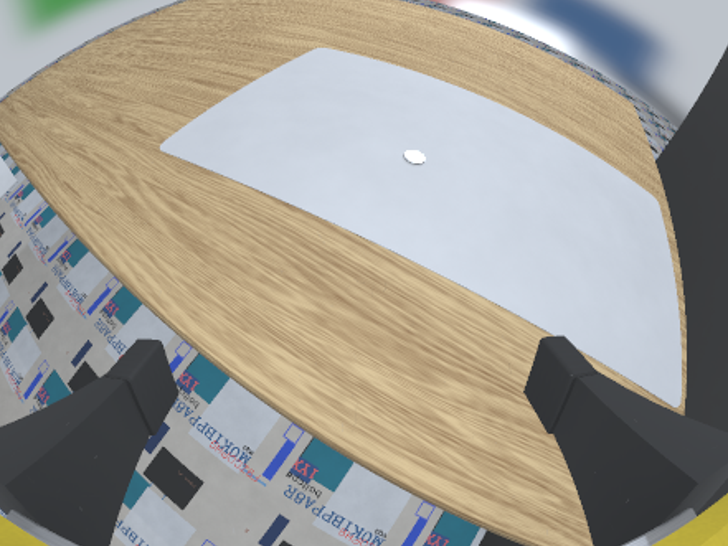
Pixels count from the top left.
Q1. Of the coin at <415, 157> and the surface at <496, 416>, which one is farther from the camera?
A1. coin at <415, 157>

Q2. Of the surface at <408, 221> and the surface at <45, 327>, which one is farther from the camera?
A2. surface at <45, 327>

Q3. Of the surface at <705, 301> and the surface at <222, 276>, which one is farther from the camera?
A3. surface at <705, 301>

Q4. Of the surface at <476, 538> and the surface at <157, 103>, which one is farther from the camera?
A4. surface at <476, 538>

